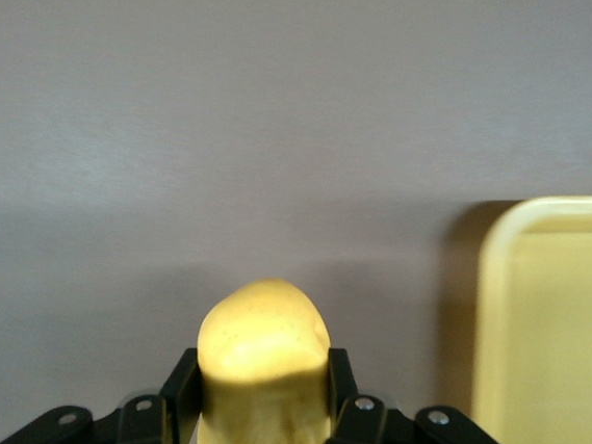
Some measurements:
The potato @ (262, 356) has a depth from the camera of 13 cm.
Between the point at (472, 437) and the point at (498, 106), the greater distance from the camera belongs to the point at (498, 106).
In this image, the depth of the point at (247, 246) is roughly 25 cm.
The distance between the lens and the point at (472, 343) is 25 cm.
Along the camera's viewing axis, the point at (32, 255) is 25 cm out.
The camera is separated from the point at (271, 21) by 24 cm.
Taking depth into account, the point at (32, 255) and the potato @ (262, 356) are 19 cm apart.
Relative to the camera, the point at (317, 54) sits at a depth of 24 cm.
